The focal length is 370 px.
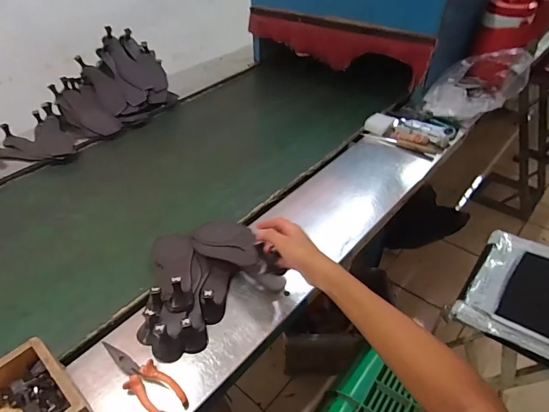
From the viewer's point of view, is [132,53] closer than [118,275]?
No

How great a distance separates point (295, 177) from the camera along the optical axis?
36.44 inches

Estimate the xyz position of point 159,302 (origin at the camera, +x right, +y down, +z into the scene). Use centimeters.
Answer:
(-18.9, 15.9, 58.9)

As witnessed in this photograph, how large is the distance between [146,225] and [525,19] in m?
1.17

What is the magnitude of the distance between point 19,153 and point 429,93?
1.16m

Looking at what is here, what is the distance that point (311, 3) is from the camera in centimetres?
125.7

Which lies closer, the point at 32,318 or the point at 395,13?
the point at 32,318

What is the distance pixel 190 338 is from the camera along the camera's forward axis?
562mm

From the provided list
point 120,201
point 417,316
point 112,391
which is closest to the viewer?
point 112,391

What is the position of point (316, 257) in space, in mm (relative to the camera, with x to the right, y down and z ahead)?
(60, 77, 543)

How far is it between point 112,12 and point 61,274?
1635 mm

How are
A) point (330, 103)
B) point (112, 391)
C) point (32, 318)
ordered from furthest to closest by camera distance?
1. point (330, 103)
2. point (32, 318)
3. point (112, 391)

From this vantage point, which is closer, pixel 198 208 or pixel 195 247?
pixel 195 247

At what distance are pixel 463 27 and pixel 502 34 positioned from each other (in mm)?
106

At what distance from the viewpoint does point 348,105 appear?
1291 millimetres

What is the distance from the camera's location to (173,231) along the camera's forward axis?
80.4 cm

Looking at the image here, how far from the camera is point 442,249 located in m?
1.94

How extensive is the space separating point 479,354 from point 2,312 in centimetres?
133.1

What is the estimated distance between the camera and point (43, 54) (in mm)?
1673

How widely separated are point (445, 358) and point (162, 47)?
2.10 meters

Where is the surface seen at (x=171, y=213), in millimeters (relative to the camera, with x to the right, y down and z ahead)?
(-237, 20, 841)

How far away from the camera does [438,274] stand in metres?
1.99

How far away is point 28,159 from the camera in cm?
99.4
